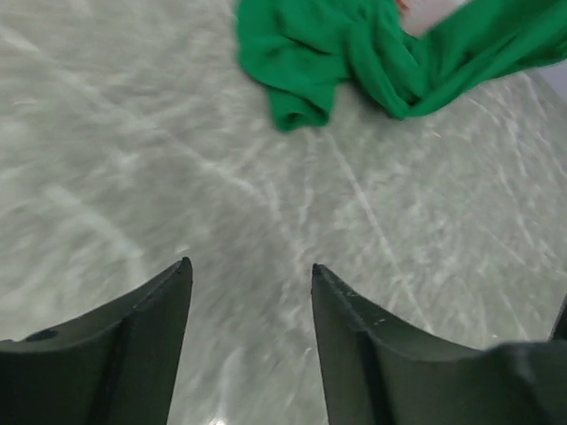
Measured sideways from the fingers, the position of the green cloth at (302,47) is 4 cm right.
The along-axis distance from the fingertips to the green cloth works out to 34 cm.
